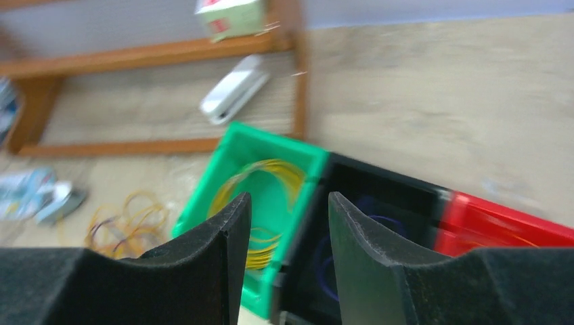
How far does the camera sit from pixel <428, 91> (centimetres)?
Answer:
39.1
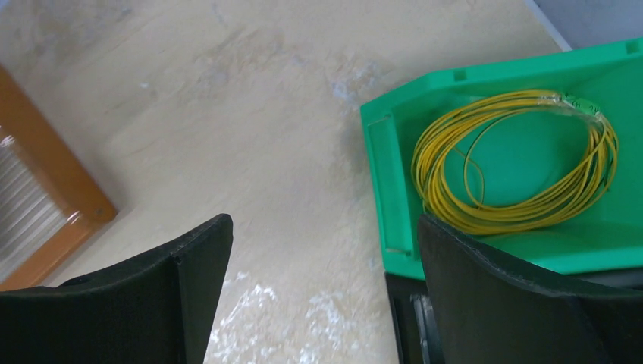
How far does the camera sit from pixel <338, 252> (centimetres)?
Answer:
27.0
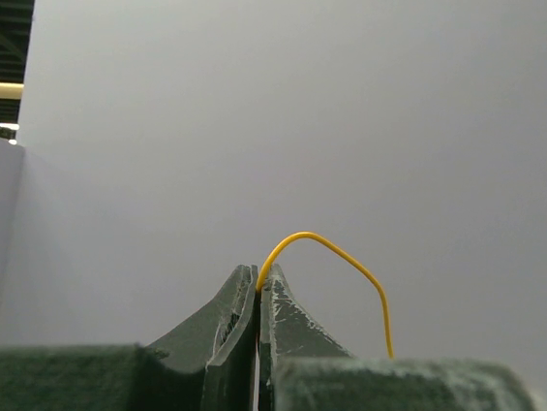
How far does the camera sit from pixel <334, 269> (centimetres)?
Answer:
58.3
